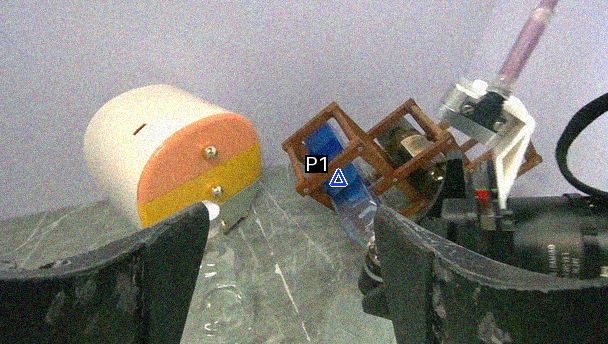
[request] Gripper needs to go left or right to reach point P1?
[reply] right
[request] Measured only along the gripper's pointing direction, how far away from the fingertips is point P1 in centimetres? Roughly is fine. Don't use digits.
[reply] twenty-three centimetres
